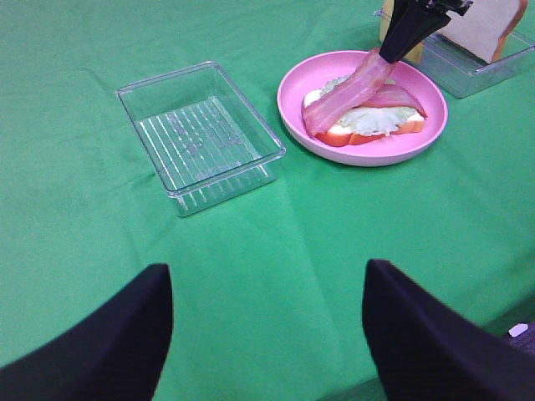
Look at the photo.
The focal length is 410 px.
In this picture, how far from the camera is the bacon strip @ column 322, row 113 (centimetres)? 50.9 cm
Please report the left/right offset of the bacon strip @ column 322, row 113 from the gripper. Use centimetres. Right: 7.5 cm
